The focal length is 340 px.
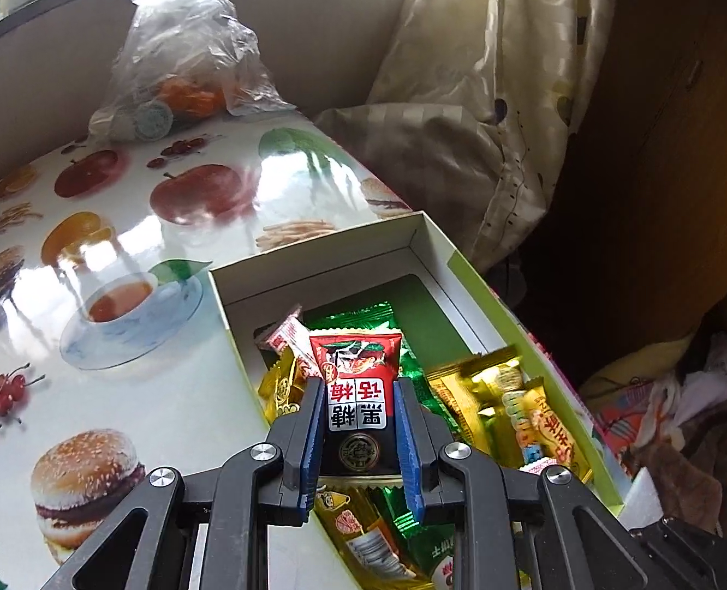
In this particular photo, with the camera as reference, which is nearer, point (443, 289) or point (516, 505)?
point (516, 505)

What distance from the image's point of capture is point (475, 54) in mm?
455

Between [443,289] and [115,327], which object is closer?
[115,327]

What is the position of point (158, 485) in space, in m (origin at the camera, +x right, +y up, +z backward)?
(-0.049, -0.045, -0.059)

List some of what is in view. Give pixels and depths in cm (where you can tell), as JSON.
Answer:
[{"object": "red-and-black snack packet", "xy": [357, 401], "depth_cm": 11.1}, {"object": "fruit-print table", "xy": [85, 242], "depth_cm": 19.9}, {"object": "clear plastic bag", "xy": [184, 57]}, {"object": "box", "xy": [429, 242], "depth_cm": 22.8}, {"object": "green wrappers", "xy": [358, 319], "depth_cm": 20.1}]

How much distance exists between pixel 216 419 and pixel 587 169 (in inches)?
32.27

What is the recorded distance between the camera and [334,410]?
10.9cm

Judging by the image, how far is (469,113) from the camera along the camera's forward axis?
0.48 meters

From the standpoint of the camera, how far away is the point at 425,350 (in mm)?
203

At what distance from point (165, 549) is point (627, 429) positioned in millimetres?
859

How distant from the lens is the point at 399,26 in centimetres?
45.2

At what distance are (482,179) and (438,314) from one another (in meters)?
0.39

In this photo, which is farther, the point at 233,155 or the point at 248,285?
the point at 233,155

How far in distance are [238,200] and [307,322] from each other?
0.421 feet

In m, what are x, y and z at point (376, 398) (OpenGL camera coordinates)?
(0.005, -0.036, -0.112)

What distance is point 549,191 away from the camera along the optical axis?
0.51m

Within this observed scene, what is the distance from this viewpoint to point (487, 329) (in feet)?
0.67

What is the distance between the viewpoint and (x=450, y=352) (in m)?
0.20
